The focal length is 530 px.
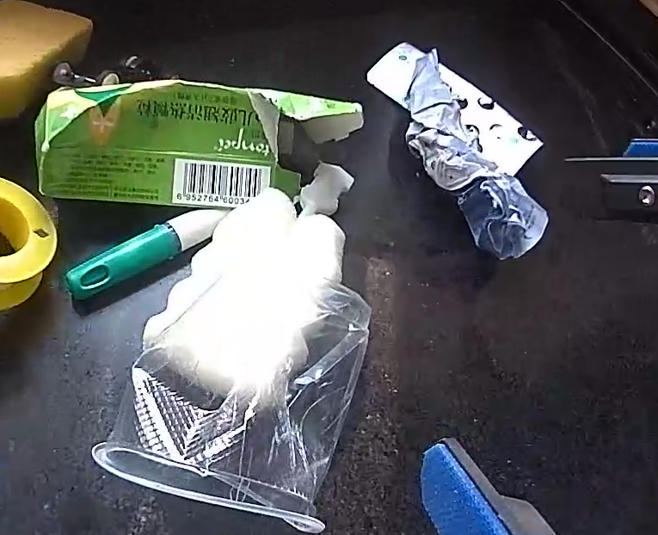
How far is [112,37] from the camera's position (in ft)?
0.949

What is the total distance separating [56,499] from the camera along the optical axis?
152 millimetres

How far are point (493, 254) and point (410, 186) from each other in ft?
0.183

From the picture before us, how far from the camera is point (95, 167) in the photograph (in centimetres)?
19.6

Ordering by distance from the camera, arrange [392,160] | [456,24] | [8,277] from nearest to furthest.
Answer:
[8,277], [392,160], [456,24]

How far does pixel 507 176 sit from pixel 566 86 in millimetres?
215

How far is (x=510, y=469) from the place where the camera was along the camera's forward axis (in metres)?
0.206

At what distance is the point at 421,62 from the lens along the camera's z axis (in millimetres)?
301

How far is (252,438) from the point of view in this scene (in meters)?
0.135

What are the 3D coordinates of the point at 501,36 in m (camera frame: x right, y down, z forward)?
(0.158, -0.196, 0.411)

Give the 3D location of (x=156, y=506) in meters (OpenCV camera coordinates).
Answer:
(-0.057, 0.083, 0.162)

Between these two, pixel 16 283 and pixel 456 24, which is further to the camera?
pixel 456 24

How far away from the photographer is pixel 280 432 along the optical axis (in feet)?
0.466

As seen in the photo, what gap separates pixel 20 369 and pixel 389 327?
0.153 metres

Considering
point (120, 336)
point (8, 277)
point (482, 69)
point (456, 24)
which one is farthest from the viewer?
point (456, 24)

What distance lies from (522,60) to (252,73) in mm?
239

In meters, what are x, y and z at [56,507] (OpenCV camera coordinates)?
(-0.091, 0.084, 0.151)

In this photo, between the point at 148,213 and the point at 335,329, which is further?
the point at 148,213

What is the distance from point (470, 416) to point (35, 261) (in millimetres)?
187

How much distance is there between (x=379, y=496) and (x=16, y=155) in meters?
0.229

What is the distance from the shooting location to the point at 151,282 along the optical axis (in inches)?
8.17

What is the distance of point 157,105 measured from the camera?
20.2 centimetres

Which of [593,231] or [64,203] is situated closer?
[64,203]
